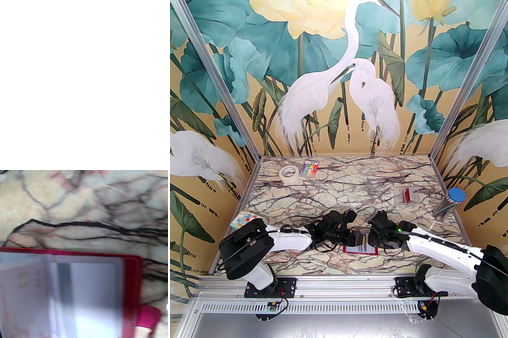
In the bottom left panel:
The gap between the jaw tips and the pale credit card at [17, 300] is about 2.5 inches.
